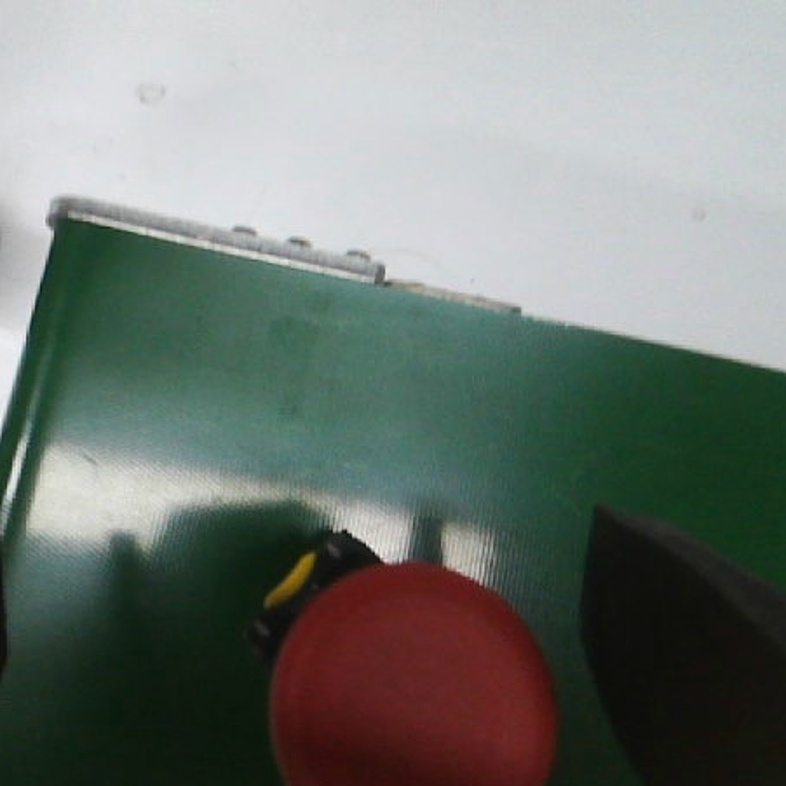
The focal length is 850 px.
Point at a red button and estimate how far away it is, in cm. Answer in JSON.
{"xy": [417, 715], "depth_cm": 10.5}
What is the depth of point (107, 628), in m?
0.186
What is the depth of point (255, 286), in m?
0.198
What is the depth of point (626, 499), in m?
0.193
